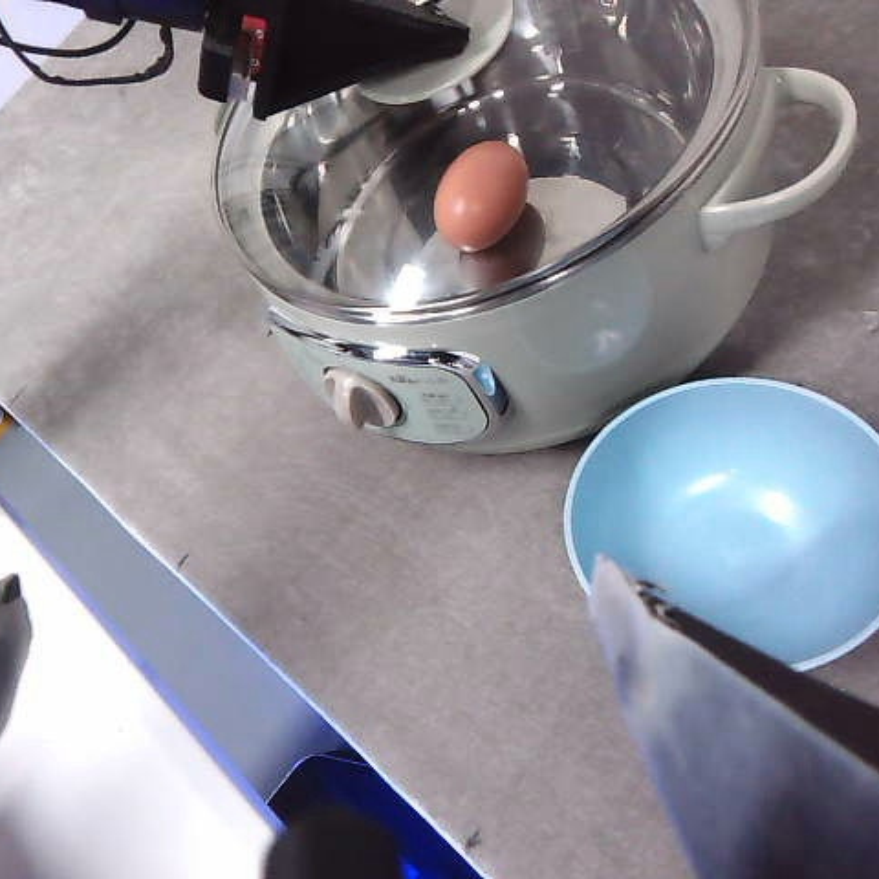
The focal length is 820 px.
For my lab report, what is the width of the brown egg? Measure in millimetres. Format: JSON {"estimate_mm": 53}
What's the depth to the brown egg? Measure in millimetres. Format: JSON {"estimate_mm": 398}
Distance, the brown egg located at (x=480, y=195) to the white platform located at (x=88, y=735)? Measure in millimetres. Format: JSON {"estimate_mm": 351}
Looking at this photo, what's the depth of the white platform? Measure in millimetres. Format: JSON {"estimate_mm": 454}
